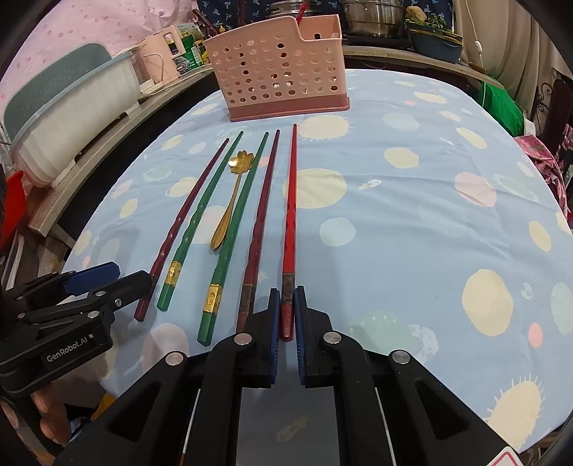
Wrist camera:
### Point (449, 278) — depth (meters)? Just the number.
0.111

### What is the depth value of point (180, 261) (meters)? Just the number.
0.161

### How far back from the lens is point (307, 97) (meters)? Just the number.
0.254

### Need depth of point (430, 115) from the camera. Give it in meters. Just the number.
0.225

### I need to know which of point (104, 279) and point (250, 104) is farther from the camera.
point (250, 104)

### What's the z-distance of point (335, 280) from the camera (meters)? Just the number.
0.130

